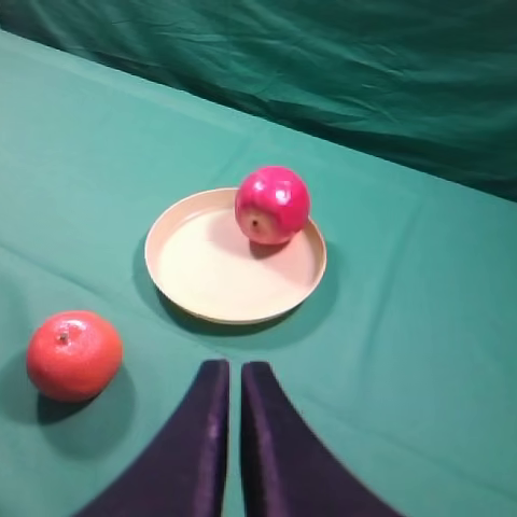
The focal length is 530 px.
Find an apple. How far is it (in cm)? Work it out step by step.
Location: (273, 206)
Edge pixels: (273, 166), (273, 245)
Size in the image = 245 - 166 = 79 px
Real size ≈ 7.6 cm
Distance from the camera = focal length · real size / size in the image = 530 · 7.6 / 79 = 51.0 cm
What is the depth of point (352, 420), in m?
0.445
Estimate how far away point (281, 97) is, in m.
0.712
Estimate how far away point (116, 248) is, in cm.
55.4
